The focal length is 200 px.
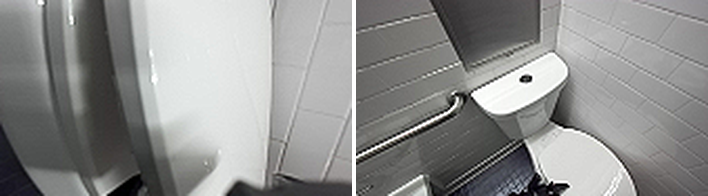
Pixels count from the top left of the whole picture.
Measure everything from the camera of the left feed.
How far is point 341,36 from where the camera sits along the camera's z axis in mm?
345

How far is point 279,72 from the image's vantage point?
0.405m

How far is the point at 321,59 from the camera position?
14.35 inches

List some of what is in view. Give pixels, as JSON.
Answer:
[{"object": "lid", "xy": [210, 77]}]

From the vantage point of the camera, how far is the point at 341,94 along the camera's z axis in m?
0.359

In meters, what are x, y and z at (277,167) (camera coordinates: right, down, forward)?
(0.225, 0.156, 0.442)

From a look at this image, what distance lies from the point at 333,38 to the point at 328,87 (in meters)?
0.085

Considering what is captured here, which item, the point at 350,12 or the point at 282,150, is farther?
the point at 282,150

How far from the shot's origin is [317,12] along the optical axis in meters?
0.357

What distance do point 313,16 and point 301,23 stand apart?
18 millimetres

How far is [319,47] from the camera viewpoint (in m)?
0.363

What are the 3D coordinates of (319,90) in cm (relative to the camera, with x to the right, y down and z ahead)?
(26.6, -1.4, 37.5)

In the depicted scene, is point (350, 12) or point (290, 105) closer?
point (350, 12)

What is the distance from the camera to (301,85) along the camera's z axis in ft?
1.273

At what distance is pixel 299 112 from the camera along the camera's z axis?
398 mm

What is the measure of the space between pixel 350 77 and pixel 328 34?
0.269 ft

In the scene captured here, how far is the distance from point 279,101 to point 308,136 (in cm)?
8.8
